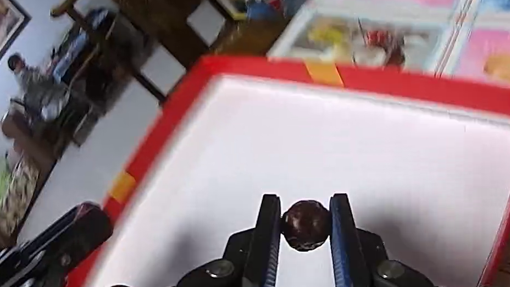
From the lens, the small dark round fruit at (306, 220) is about 11.2 centimeters away.
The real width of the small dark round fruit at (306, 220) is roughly 1.8 centimeters.
